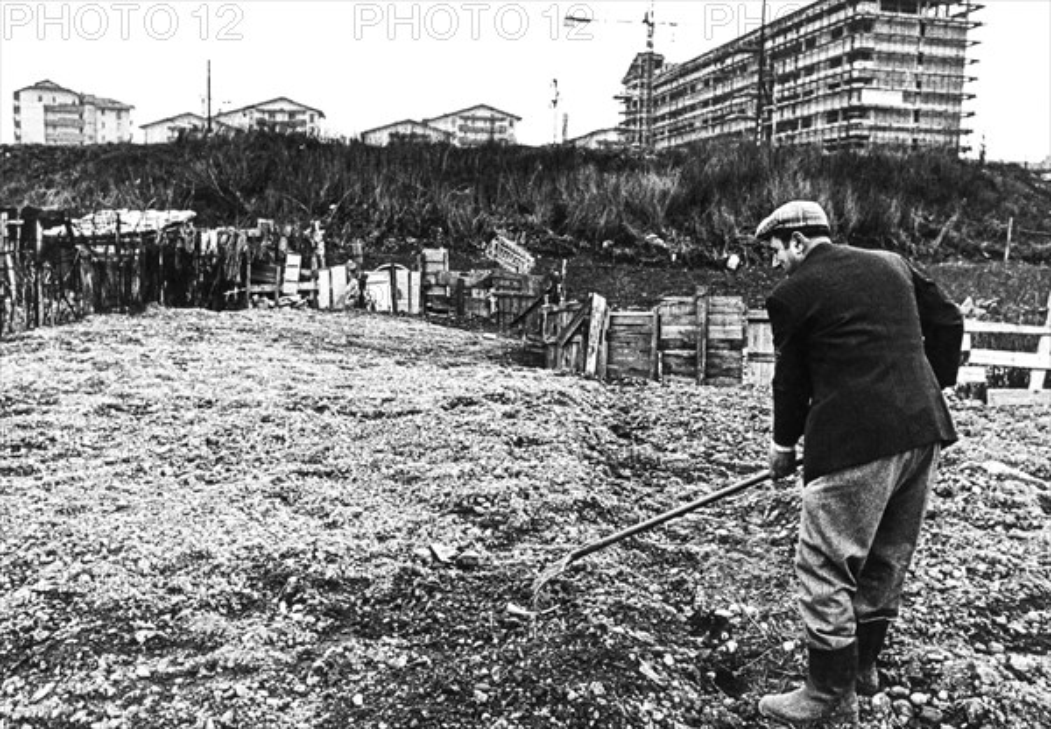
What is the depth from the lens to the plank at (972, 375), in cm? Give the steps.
Opposite edges: (957, 375), (986, 375)
Actual size across the line of sight ~ 29.4 cm
Size in pixels = 986 - 957 = 29 px
Focal length ~ 910 px
Distance = focal length * actual size / size in pixels = 910 * 29.4 / 29 = 922.6 cm
